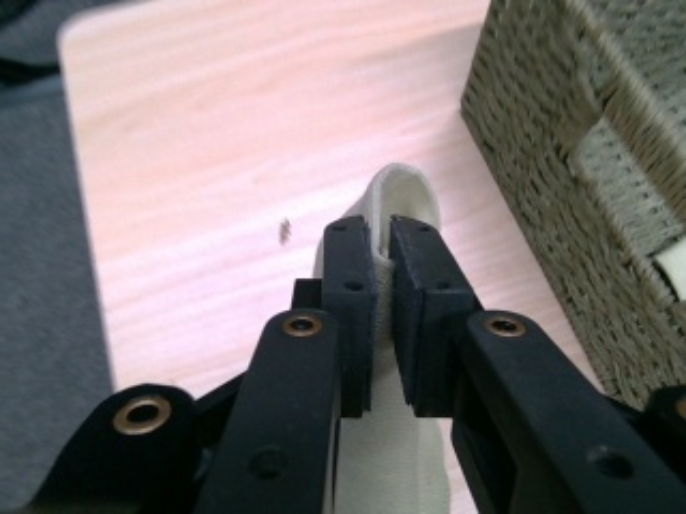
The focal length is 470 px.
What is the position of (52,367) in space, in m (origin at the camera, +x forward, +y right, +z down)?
(0.866, -0.542, 0.207)

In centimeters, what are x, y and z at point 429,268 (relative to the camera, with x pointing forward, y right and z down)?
(9.4, 1.8, 0.2)

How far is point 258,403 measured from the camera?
2.38 inches

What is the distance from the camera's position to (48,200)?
989mm

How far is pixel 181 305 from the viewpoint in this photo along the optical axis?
262 mm

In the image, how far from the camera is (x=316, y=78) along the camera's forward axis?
0.319 metres

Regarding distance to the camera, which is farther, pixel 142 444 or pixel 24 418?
pixel 24 418

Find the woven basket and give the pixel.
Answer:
(577, 138)

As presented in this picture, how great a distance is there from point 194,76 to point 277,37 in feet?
0.216

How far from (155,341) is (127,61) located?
8.03 inches

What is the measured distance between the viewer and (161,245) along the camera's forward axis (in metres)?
0.275

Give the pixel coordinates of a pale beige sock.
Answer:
(404, 198)

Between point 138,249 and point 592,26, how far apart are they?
252 mm

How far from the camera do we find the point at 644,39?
12.17 inches

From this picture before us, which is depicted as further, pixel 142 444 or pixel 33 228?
pixel 33 228

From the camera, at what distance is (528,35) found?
0.707ft

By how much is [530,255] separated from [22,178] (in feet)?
3.635

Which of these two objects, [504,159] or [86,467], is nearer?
[86,467]

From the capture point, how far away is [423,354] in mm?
87
